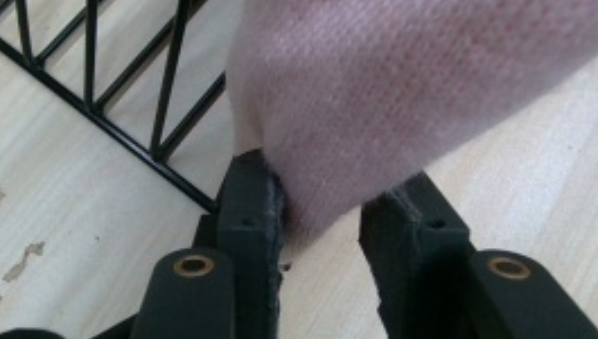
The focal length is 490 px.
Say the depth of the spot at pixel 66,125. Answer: 0.193 meters, roughly.
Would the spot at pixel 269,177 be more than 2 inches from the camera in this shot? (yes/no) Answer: yes
